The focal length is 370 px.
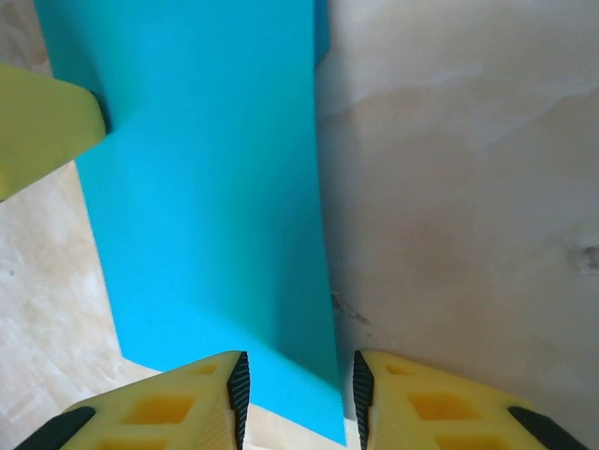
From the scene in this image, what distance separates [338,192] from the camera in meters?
0.083

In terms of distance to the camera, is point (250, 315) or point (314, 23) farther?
point (250, 315)

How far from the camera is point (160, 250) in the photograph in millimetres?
119

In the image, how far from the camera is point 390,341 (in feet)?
0.287

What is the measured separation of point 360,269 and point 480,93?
43 millimetres

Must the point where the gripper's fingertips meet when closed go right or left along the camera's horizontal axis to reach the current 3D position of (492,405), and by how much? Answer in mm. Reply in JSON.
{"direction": "right", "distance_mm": 33}

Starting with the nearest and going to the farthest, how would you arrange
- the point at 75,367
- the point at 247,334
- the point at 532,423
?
the point at 532,423
the point at 247,334
the point at 75,367

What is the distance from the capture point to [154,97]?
0.329 feet

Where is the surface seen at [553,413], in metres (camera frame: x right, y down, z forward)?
(0.052, 0.037, 0.074)

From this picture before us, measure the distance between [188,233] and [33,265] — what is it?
10.9cm

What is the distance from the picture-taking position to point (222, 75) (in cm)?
8.8

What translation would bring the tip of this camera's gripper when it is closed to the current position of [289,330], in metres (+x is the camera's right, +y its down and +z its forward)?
(-0.003, -0.007, 0.008)

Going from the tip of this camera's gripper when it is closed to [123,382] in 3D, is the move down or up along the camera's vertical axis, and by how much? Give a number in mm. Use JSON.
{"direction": "down", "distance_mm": 31}

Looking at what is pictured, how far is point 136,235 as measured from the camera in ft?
0.404

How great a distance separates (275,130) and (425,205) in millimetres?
37

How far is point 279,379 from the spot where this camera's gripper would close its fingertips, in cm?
1.9

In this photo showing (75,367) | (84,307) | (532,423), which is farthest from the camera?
(75,367)

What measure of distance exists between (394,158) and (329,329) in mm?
46

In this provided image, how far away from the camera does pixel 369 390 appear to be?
0.251 ft

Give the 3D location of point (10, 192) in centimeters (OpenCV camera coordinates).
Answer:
(-6.9, -0.9, 8.6)

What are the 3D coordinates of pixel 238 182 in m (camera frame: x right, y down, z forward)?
(-0.016, -0.012, 0.095)

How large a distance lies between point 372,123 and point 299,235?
3.2 cm

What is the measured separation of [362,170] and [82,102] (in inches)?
3.26

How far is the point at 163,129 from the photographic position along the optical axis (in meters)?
0.102

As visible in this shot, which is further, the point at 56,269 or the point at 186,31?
the point at 56,269

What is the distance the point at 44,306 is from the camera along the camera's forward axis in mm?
175

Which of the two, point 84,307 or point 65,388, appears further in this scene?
point 65,388
